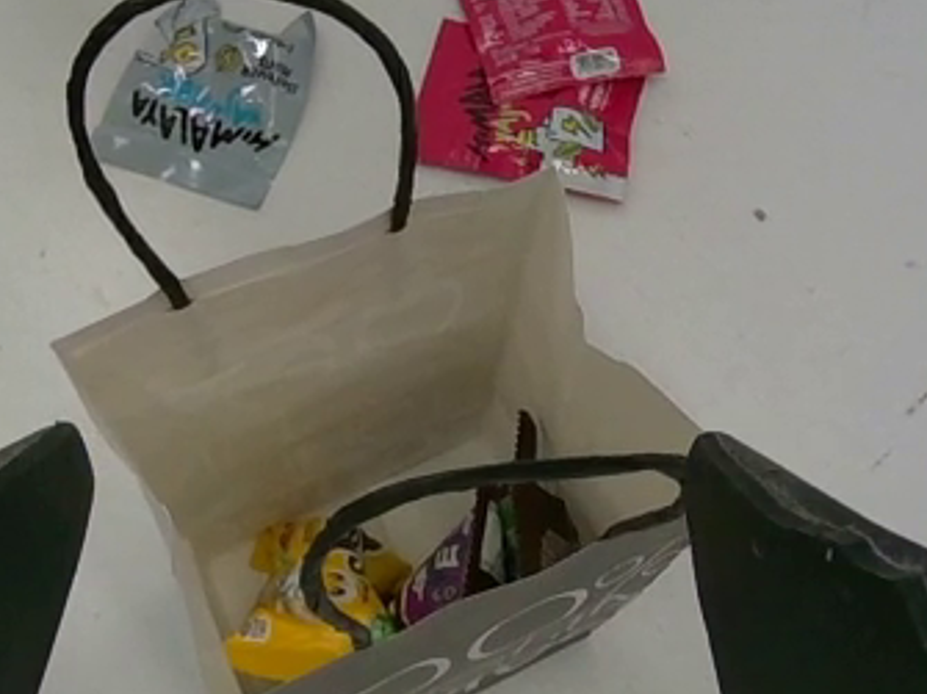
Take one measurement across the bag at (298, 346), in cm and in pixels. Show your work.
Actual span ≈ 13.2 cm
Opposite edges: (111, 444), (565, 208)
Apparent span = √((565 − 111)² + (444 − 208)²) = 512 px
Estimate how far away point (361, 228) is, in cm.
26.1
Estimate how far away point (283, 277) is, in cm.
26.4
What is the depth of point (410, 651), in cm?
24.4
